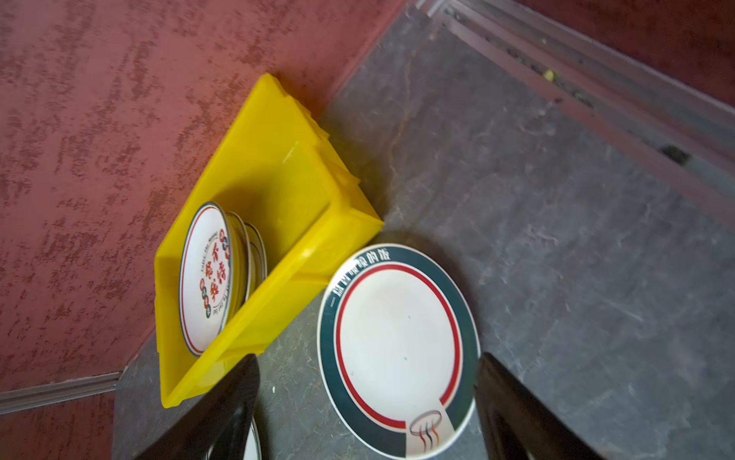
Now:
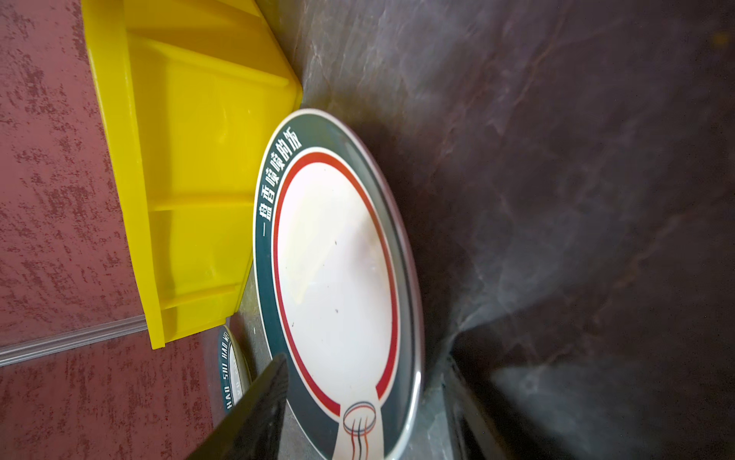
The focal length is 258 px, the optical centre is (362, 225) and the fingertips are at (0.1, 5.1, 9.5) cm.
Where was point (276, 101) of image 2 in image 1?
[371, 229]
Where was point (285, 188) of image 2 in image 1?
[362, 278]
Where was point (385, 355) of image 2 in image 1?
[448, 378]
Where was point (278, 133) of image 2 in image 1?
[372, 248]
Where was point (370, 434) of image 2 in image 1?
[438, 427]
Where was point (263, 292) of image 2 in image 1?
[324, 349]
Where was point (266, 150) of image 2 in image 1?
[355, 254]
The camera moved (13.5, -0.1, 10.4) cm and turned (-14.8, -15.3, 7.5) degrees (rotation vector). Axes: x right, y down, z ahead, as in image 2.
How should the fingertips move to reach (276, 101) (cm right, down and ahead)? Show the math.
Match in image 1: (371, 229)
Lens distortion: small
Corrected for the turn = (371, 229) rotated by (14.8, 15.3, -7.5) degrees = (440, 153)
Parallax in x = 440 - 276 = 164 px
Pixels from centre = 440 - 362 = 78 px
Depth = (focal length × move right - pixels from centre × move ahead) / parallax = (258 × 13.5 - 78 × 10.4) / 164 = (3483 - 811.2) / 164 = 2671.8 / 164 = 16.3 cm
Right of the camera ≈ -5.4 cm
Down from the camera ≈ -7.3 cm
From the fingertips = (right, down, depth) - fingertips = (-5.4, -7.3, 16.3) - (0.1, 5.1, 9.5) = (-5.5, -12.4, 6.8) cm
Between the fingers? no
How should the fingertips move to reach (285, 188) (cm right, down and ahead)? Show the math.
Match in image 1: (362, 278)
Lens distortion: small
Corrected for the turn = (362, 278) rotated by (14.8, 15.3, -7.5) degrees = (435, 206)
Parallax in x = 435 - 285 = 150 px
Pixels from centre = 435 - 362 = 73 px
Depth = (focal length × move right - pixels from centre × move ahead) / parallax = (258 × 13.5 - 73 × 10.4) / 150 = (3483 - 759.2) / 150 = 2723.8 / 150 = 18.2 cm
Right of the camera ≈ -5.4 cm
Down from the camera ≈ -2.4 cm
From the fingertips = (right, down, depth) - fingertips = (-5.4, -2.4, 18.2) - (0.1, 5.1, 9.5) = (-5.5, -7.5, 8.7) cm
Between the fingers? no
